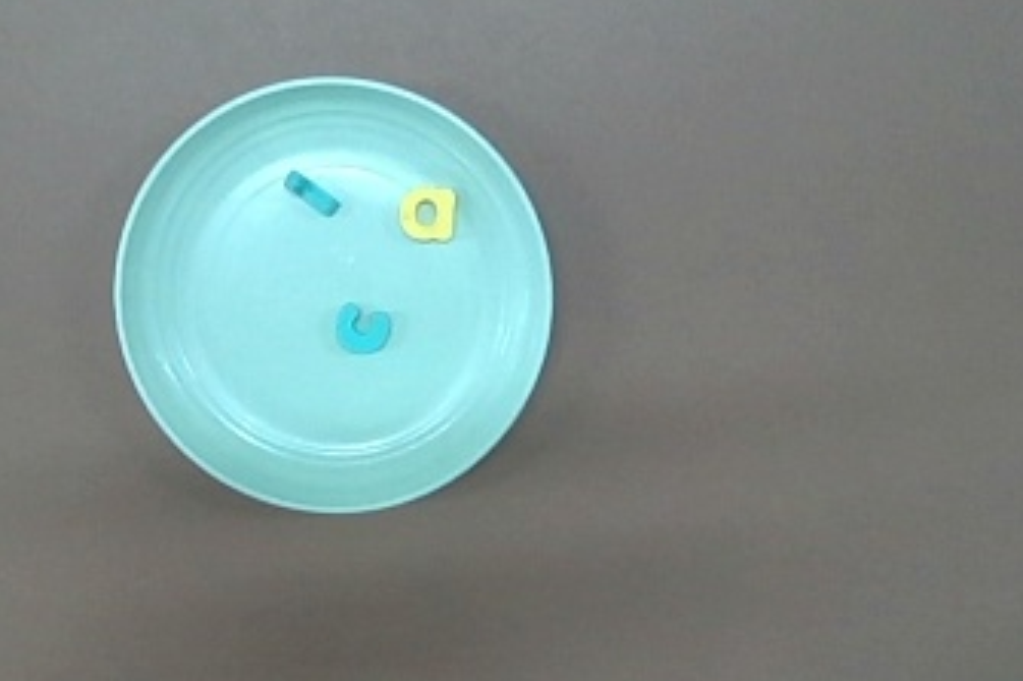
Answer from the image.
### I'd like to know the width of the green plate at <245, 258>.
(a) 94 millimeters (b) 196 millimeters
b

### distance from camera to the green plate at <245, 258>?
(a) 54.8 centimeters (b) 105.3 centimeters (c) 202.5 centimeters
a

